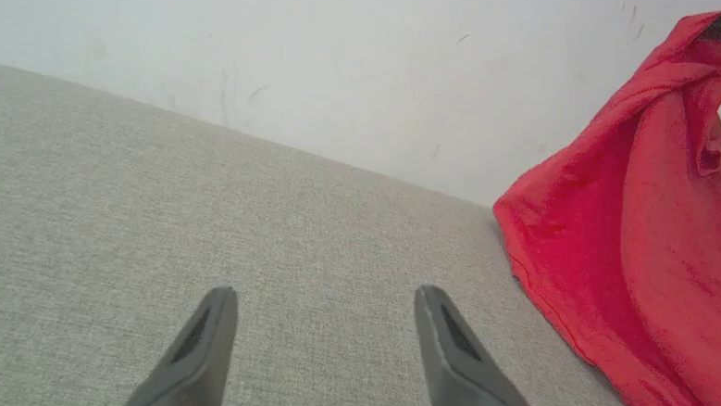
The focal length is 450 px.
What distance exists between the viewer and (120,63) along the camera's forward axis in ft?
1.744

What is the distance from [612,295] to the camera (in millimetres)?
293

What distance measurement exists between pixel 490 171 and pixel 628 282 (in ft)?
1.106

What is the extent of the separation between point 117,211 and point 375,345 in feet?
0.517

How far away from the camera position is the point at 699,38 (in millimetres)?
279

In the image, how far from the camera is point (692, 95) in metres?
0.280

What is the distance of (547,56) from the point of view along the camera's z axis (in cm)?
53.4

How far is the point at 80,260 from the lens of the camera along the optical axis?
0.207m

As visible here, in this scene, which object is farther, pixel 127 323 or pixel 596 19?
pixel 596 19

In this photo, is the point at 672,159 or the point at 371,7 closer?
the point at 672,159

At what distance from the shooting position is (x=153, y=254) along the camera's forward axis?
22.4cm

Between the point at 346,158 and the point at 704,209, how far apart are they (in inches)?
15.48

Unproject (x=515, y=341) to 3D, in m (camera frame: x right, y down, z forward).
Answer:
(0.091, 0.081, 0.259)

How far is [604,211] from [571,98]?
28.5cm

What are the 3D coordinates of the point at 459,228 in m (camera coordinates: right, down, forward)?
(0.080, 0.021, 0.371)

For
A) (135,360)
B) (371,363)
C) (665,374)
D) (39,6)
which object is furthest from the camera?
(39,6)

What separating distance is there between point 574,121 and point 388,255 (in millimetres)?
391

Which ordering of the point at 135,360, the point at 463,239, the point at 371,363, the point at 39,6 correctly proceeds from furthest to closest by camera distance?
1. the point at 39,6
2. the point at 463,239
3. the point at 371,363
4. the point at 135,360

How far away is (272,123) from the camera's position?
0.570 meters

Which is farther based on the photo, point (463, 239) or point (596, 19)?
point (596, 19)

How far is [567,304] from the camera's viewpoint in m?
0.299

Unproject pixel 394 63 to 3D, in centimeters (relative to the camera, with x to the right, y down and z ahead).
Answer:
(3.8, -15.5, 53.7)

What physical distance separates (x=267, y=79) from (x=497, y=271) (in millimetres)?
355
